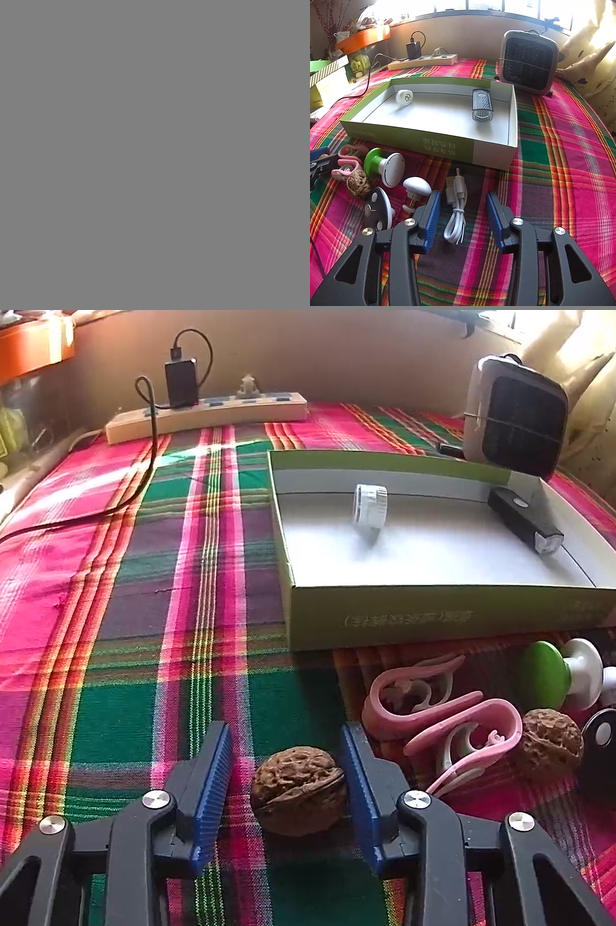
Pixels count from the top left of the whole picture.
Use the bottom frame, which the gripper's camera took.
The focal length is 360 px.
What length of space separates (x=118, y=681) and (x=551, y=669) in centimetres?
18.4

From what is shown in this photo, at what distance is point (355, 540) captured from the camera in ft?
0.690

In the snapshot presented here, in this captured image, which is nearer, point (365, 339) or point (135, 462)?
point (135, 462)

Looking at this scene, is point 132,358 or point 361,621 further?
point 132,358

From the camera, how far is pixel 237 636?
6.19 inches

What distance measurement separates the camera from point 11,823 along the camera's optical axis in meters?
0.085

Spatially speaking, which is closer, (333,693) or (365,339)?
(333,693)

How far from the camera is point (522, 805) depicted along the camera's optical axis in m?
0.107

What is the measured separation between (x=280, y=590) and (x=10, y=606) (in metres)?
0.170

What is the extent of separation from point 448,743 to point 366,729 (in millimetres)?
31

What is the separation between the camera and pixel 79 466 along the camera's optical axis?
12.34 inches

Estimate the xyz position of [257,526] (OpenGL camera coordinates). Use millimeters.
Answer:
(-31, 58, -218)

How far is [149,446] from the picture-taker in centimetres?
34.1

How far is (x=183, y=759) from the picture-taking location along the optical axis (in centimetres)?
11.7

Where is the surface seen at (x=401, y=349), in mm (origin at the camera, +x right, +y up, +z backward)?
(167, 457, -465)

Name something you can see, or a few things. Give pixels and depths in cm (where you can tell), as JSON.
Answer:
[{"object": "brown walnut", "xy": [299, 789], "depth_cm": 9.3}, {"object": "green-and-white knob", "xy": [560, 674], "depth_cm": 11.7}, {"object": "black disc", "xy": [614, 760]}]

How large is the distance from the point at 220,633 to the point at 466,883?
137 millimetres

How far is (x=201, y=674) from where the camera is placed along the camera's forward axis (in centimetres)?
14.3
